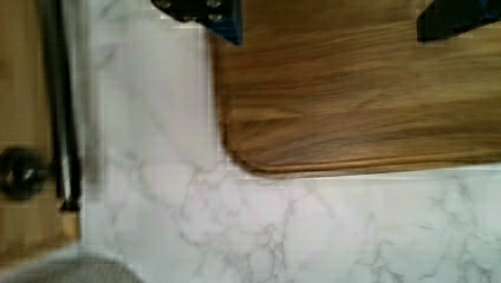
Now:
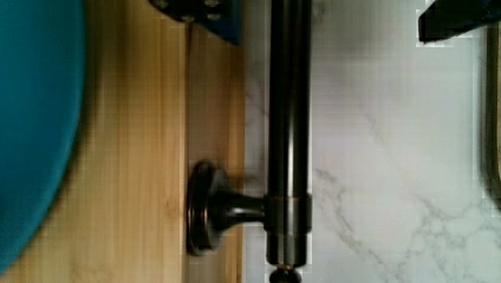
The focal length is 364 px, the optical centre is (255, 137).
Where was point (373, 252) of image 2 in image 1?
[165, 201]
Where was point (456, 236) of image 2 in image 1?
[212, 182]
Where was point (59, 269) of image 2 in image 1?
out of view
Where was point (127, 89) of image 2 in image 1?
out of view
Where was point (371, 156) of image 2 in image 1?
[157, 138]
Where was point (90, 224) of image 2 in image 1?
out of view
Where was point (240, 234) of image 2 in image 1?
hidden
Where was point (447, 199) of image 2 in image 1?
[204, 160]
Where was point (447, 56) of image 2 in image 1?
[194, 71]
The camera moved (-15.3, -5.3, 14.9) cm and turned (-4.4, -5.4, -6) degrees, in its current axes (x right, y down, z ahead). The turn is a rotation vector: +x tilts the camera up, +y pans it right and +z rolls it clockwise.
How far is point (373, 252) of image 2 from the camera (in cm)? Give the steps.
Same point in image 1: (165, 201)
Lens distortion: small
Without the rotation = (165, 201) rotated by (4.4, 5.4, 6) degrees = (197, 164)
Parallax in x = 197 − 373 = -176 px
Pixels from centre = 197 − 255 = -58 px
Depth = (focal length × move right − pixels from centre × move ahead) ÷ parallax = (364 × (-15.3) − (-58) × 14.9) ÷ (-176) = (-5569.2 − (-864.2)) ÷ (-176) = -4705 ÷ (-176) = 26.7 cm
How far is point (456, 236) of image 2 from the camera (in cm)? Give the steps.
Same point in image 1: (212, 182)
Lens distortion: small
Without the rotation = (212, 182) rotated by (4.4, 5.4, 6) degrees = (244, 151)
Parallax in x = 244 − 456 = -212 px
Pixels from centre = 244 − 255 = -11 px
Depth = (focal length × move right − pixels from centre × move ahead) ÷ parallax = (364 × (-15.3) − (-11) × 14.9) ÷ (-212) = (-5569.2 − (-163.9)) ÷ (-212) = -5405.3 ÷ (-212) = 25.5 cm
